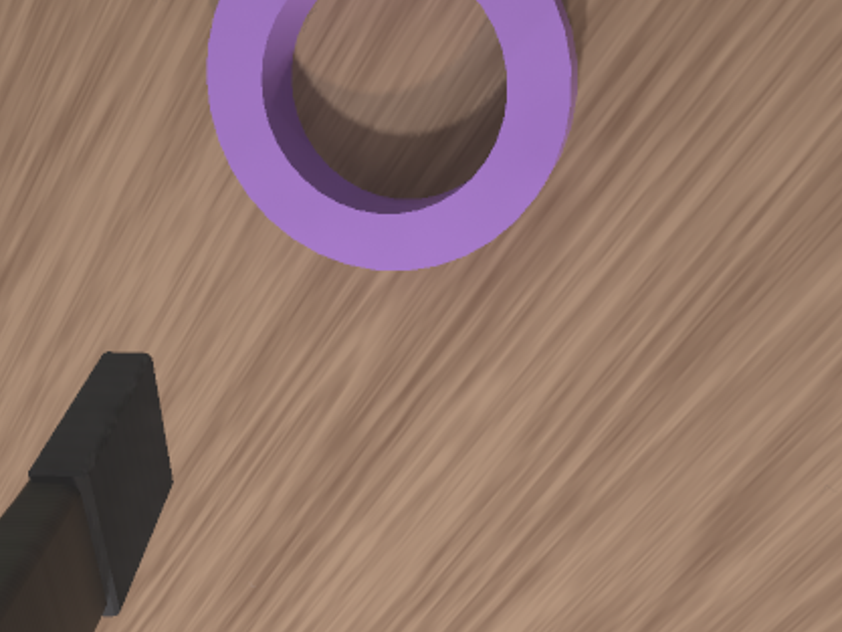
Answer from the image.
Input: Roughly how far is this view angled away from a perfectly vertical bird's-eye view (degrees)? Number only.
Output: 23
